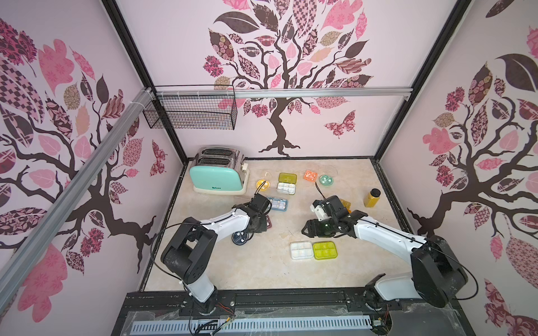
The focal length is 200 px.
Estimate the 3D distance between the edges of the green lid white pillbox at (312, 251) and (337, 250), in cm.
10.5
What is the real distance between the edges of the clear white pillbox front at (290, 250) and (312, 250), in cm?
9.8
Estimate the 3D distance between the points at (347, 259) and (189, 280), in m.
0.65
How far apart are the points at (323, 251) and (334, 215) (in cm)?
26.2
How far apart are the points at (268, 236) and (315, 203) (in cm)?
27.2
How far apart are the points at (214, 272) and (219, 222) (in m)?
0.42
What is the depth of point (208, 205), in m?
1.04
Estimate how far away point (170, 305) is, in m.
0.76
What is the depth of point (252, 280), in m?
0.81
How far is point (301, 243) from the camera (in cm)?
89.4
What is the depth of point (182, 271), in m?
0.45
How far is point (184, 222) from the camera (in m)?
0.49
